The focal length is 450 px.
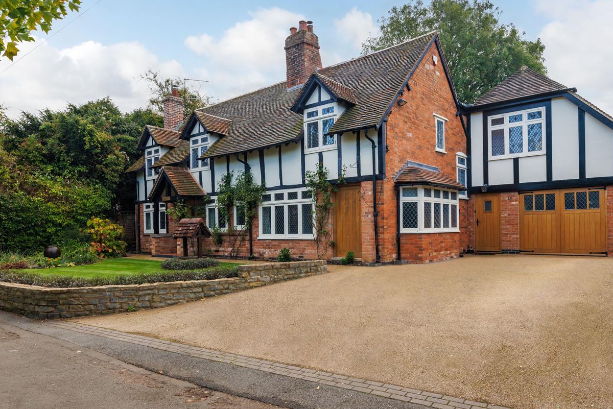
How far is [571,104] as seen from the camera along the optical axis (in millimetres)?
15494

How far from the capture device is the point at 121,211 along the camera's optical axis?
26118 millimetres

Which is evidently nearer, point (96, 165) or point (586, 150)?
point (586, 150)

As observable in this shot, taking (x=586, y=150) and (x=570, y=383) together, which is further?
(x=586, y=150)

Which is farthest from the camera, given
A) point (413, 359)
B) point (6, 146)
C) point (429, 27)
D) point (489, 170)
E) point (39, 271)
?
point (429, 27)

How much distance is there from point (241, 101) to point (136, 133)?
29.4ft

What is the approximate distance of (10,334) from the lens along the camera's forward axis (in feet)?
25.9

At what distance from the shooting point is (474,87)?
30.5m

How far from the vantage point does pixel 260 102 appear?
69.3ft

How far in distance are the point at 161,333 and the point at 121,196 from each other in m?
20.1

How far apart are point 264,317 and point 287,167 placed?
30.6 ft

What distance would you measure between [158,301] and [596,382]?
807 cm

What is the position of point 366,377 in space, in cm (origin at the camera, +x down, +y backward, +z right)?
(206, -529, 72)

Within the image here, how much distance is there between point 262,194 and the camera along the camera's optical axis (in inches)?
696

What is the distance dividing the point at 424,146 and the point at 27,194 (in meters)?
16.4

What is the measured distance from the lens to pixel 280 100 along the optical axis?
19.9 m

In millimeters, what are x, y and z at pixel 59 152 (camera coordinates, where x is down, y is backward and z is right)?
(-2623, -23022, -12408)

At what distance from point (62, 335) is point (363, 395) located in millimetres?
5595

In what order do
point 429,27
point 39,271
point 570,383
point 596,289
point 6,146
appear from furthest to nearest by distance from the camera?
1. point 429,27
2. point 6,146
3. point 39,271
4. point 596,289
5. point 570,383

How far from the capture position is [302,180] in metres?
16.4

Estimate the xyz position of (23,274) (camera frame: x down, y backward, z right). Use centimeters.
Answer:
(175, -1137, -699)

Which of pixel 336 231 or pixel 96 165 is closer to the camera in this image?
pixel 336 231

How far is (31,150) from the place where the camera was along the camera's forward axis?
2255cm
